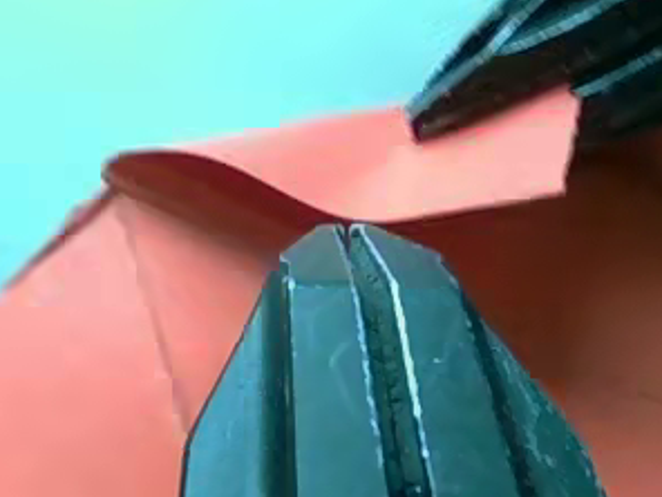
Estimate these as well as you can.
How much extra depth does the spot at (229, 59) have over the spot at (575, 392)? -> 3.6 centimeters
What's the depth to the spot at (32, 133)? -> 14.1 centimeters
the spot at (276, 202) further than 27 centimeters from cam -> no
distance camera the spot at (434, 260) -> 8.1 centimeters
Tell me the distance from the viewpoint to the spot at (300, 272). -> 8.0 centimeters
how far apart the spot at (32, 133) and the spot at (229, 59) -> 3.7 centimeters
